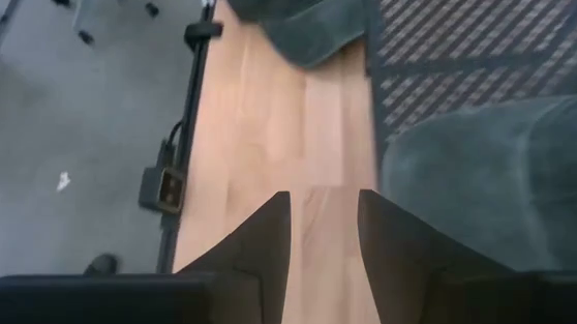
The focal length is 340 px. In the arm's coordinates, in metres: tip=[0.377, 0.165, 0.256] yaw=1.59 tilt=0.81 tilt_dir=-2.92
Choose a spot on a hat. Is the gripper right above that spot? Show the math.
Hat: pixel (508, 171)
Going straight down, the gripper lands at: (358, 269)
Error right in the picture ~ 0.093 m
Error up in the picture ~ 0.037 m
Picture right, in the arm's axes = (cos(yaw), sin(yaw)) = (cos(1.59), sin(1.59)) = (-0.019, 1.000)
Picture up, in the arm's axes = (-sin(yaw), cos(yaw)) = (-1.000, -0.019)
Move = error right * picture right + error up * picture up = 0.093 * (-0.019, 1.000) + 0.037 * (-1.000, -0.019) = (-0.039, 0.092) m
New position = tip + move = (0.377, 0.165) + (-0.039, 0.092) = (0.338, 0.257) m
Distance to move = sqrt((-0.039)**2 + 0.092**2) = 0.100 m
Lined up (within 0.02 m)? 0.100 >= 0.02, so no
